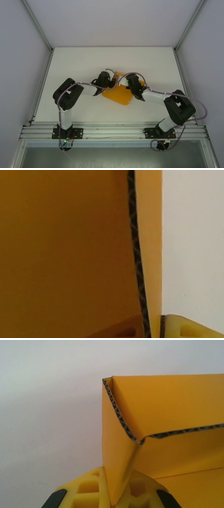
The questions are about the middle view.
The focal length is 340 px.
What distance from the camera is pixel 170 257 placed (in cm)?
27.8

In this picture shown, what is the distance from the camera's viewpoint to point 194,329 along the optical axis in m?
0.08

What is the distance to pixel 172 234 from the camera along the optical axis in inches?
10.93

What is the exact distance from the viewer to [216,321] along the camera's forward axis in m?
0.35

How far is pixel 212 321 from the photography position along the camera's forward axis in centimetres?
34.7

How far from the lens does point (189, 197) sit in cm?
29.4

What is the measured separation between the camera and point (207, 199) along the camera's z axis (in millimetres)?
320

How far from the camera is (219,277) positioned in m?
0.35

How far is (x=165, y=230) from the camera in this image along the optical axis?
0.881 feet

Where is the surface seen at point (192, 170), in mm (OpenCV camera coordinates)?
(73, -76, 294)

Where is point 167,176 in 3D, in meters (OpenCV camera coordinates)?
(0.045, -0.063, 0.265)
